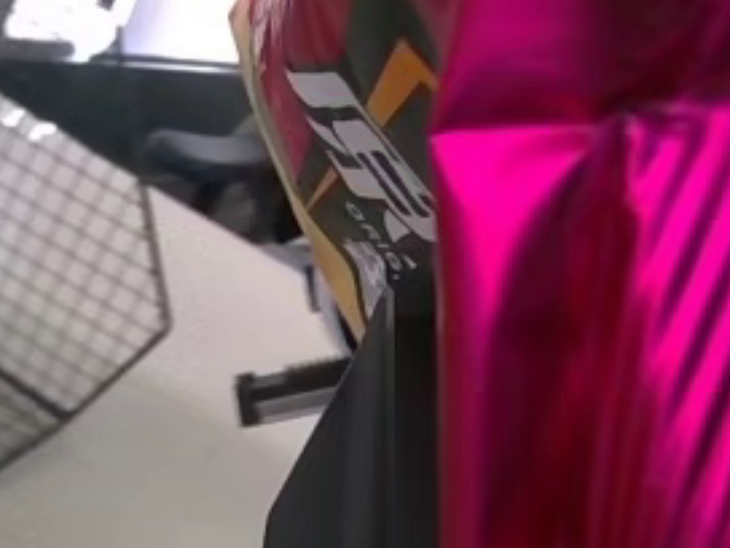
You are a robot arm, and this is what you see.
Q1. Please compute the straight-line distance between point 666,358 and point 44,455. I need it in m.
A1. 0.451

Q2. How much is the distance from point 318,436 to point 73,519, in m?
A2. 0.380

Q3. From where this photo was taken, how far away is point 699,248, in m?
A3. 0.053

Q4. How much distance lies between point 699,248 and point 194,226, point to point, in m?
A4. 0.768

Q5. Estimate the distance between the camera and point 666,358. I need it in m.
A5. 0.054

Q6. What is the depth value of point 194,226, in m?
A6. 0.806

